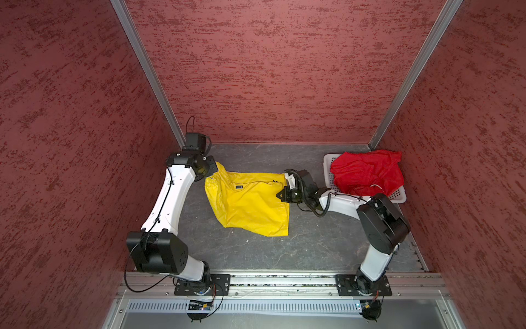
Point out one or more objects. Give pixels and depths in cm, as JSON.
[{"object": "white perforated cable duct", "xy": [134, 307], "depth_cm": 70.9}]
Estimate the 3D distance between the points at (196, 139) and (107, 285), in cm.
60.5
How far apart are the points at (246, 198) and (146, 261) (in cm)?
57.5
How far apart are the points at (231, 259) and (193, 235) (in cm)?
20.9
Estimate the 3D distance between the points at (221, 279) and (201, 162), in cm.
47.9
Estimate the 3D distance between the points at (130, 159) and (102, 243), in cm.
31.6
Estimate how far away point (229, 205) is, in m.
0.957
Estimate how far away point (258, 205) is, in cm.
97.2
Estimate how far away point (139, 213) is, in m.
0.857
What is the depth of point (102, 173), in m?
0.668
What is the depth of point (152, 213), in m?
0.445
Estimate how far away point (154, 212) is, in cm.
44.6
